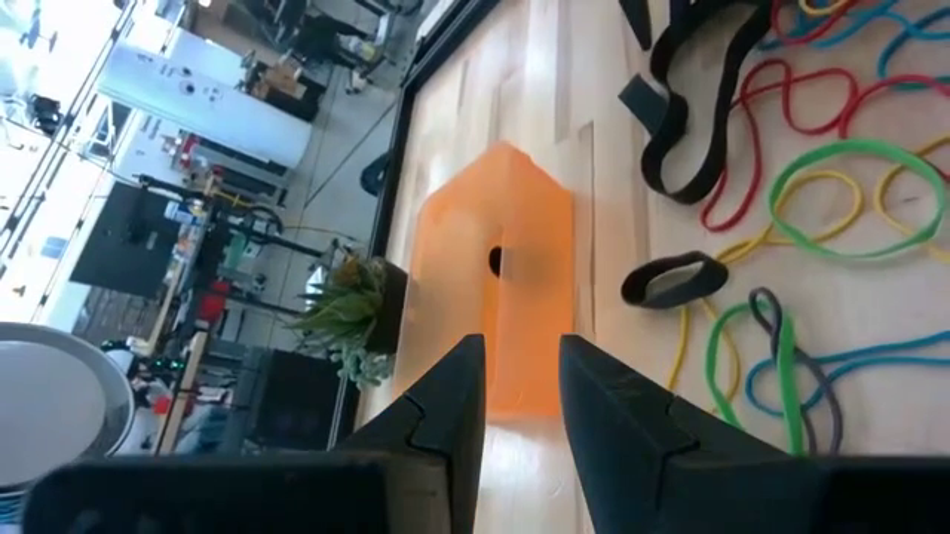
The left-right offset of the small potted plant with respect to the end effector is 0.129 metres left.
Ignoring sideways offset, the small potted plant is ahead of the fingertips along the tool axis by 0.292 metres.
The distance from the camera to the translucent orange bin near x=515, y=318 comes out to 0.283 metres.
